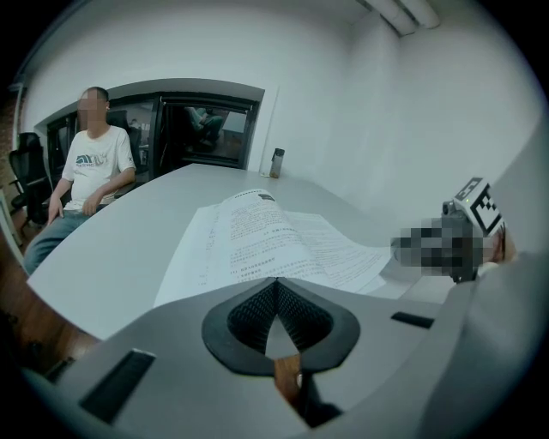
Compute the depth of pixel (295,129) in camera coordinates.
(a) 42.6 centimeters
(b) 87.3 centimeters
(b) 87.3 centimeters

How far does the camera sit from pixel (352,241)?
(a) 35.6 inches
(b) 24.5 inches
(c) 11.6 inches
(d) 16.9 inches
(c) 11.6 inches

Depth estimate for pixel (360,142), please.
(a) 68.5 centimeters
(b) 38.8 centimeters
(a) 68.5 centimeters

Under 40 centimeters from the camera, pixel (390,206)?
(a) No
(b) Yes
(a) No

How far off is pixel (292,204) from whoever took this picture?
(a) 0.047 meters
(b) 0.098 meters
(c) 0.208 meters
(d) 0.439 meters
(d) 0.439 meters

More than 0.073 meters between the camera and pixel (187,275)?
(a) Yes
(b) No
(a) Yes

